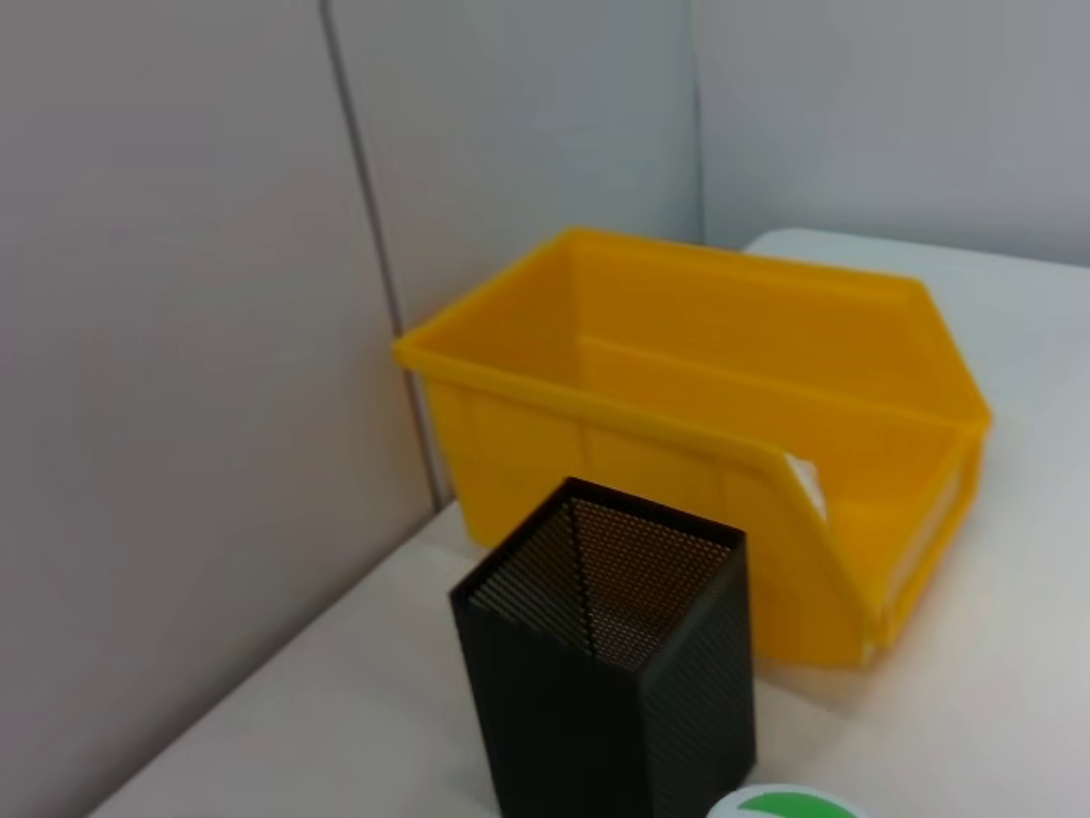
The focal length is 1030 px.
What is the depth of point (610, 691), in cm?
30.3
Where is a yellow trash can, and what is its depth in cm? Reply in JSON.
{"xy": [656, 370], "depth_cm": 53.5}
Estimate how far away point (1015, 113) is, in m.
0.69
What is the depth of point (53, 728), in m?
0.39
